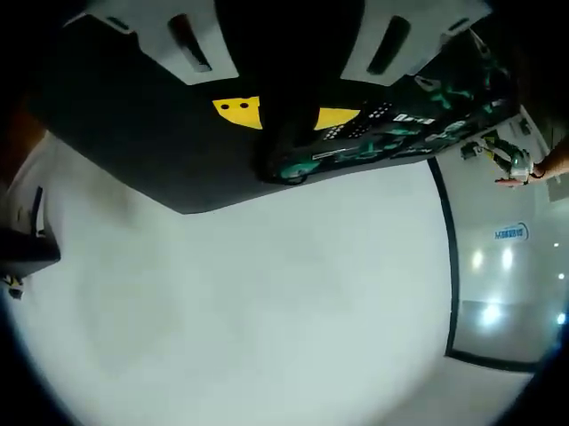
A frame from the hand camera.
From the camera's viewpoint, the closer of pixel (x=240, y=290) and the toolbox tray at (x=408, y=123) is the toolbox tray at (x=408, y=123).
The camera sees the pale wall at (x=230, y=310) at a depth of 0.50 metres.
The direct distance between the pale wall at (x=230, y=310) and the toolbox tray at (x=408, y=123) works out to 0.61 metres.
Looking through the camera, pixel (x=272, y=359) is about 0.50 metres away.
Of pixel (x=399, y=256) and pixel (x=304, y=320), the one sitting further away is pixel (x=399, y=256).
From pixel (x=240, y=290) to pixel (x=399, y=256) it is 0.65 metres.
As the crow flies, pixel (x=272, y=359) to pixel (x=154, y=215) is 0.60 metres.
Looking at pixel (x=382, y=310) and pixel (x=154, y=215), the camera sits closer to pixel (x=154, y=215).
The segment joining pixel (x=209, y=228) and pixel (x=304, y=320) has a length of 0.42 metres.
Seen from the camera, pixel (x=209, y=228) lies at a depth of 0.52 metres.
